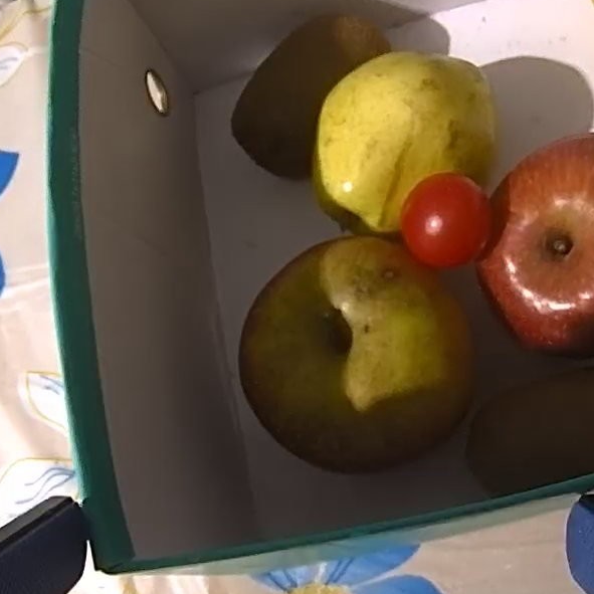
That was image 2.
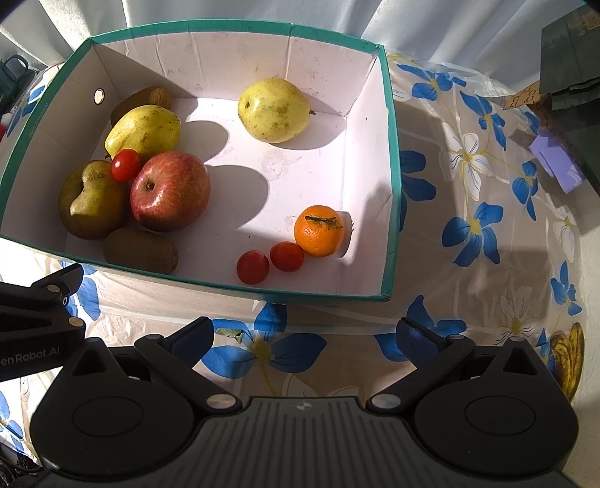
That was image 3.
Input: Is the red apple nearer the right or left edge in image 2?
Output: Right.
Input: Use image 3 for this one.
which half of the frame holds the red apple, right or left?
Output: Left.
